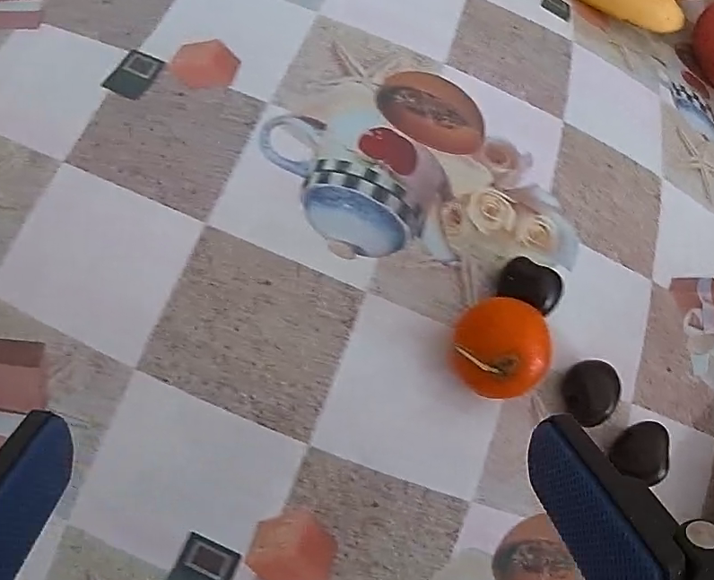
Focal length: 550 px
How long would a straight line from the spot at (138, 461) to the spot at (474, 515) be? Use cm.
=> Around 12cm
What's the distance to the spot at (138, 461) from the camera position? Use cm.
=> Around 17cm
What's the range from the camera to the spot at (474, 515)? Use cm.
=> Around 20cm
